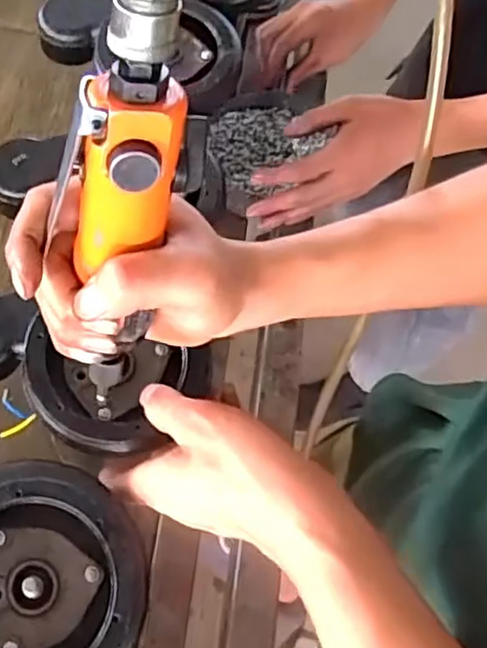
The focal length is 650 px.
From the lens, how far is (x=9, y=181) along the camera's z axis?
1.435 feet

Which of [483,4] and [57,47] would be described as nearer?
[57,47]

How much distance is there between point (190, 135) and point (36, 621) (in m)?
0.271

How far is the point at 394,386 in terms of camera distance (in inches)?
20.94

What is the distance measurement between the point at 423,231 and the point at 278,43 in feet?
1.417

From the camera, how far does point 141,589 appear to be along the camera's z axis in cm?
35.5

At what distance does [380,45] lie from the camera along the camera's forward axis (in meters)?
1.024

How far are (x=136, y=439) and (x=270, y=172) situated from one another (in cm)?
32.9

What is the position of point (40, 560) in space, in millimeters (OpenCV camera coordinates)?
(-116, 133, 358)

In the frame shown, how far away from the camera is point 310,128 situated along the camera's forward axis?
24.68 inches

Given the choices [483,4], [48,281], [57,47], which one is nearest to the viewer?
[48,281]

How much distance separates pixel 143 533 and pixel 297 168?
36.8cm

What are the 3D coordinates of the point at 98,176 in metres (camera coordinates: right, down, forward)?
(-0.056, -0.056, 0.238)

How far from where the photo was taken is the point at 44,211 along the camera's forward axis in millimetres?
270

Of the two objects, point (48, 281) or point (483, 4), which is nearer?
point (48, 281)

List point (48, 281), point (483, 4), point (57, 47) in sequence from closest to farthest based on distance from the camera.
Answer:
1. point (48, 281)
2. point (57, 47)
3. point (483, 4)

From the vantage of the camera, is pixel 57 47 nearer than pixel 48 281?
No

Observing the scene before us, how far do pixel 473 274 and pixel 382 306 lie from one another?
0.161 ft

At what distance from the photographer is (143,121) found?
22.1 centimetres

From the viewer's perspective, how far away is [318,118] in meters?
0.624

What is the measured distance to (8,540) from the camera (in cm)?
35.9

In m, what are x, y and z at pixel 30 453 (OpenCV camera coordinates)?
(-0.182, 0.109, 0.531)

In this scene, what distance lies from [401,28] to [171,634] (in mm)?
877
